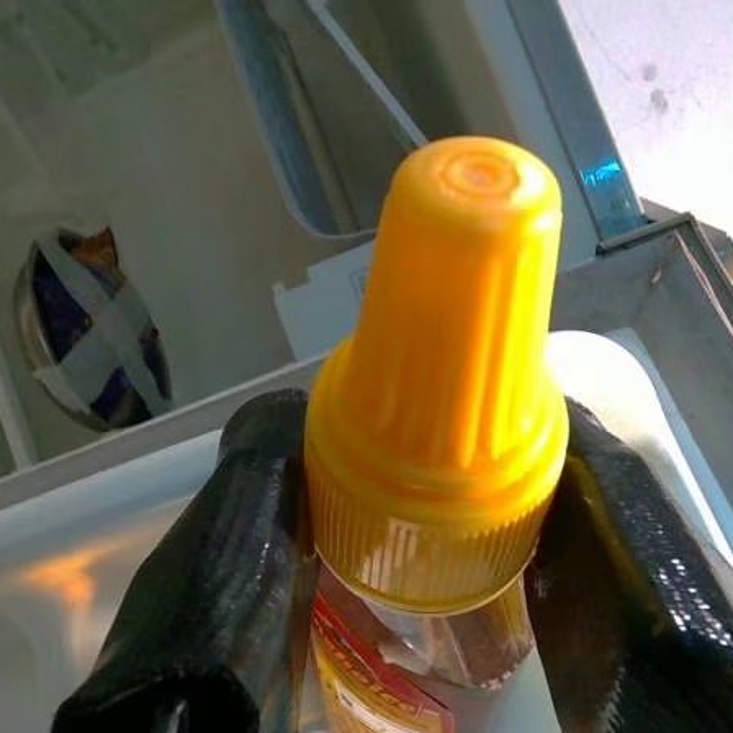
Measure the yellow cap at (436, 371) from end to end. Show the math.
Physical span ≈ 5.2 cm
Edges: (436, 143), (436, 611)
Span in the image = 611 − 143 = 468 px
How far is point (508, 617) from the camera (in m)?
0.09
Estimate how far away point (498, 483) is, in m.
0.07
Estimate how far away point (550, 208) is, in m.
0.06
